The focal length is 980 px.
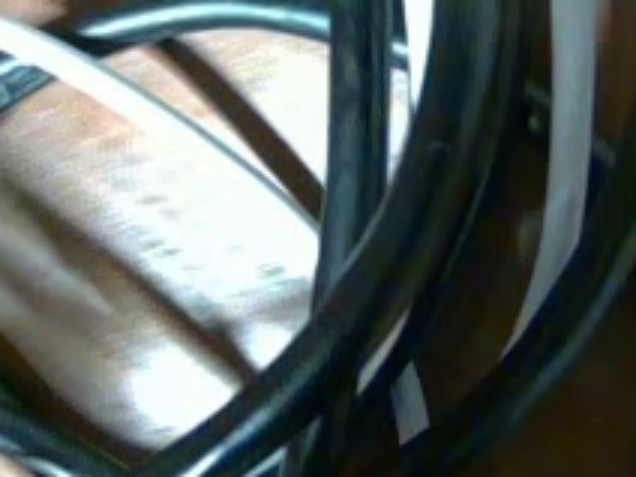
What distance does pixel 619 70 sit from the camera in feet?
0.319

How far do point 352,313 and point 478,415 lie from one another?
16mm

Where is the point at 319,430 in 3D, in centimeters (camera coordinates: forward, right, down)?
(8.9, 0.0, 1.8)

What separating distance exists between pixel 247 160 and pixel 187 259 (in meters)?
0.015

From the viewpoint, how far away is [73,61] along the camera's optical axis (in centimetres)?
10.8

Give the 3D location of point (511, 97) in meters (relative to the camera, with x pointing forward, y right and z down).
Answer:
(0.089, 0.018, -0.013)

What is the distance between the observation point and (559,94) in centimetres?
9.0

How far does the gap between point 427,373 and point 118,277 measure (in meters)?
0.040

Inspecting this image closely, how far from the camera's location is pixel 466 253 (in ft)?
0.334

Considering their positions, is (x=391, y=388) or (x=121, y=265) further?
(x=121, y=265)

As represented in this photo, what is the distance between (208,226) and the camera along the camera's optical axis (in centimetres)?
11.4

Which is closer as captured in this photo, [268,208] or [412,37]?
[412,37]

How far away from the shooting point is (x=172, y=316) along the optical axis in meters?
0.118

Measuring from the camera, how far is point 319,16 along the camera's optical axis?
0.103 m

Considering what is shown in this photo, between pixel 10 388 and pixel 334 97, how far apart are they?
0.062 m

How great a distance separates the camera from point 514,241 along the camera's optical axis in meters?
0.101

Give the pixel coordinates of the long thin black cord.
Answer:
[364,199]

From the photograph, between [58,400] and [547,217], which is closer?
[547,217]
